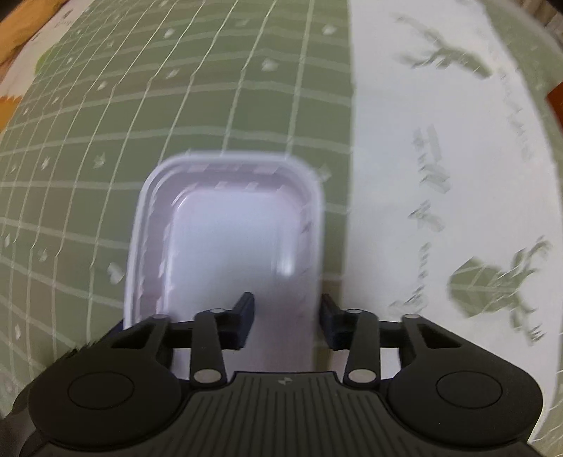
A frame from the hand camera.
How far from the camera would you say the pale rectangular tray at column 225, row 243 is? Round it.
about 18 centimeters
Point column 327, row 434 nearer to the lens than point column 147, row 255?
yes
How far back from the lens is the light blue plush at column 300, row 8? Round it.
not in the image
how far away is point column 242, row 36 from the camera in this shot
Round it.
about 22 centimeters
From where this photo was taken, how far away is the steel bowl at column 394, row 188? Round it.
steel bowl not found
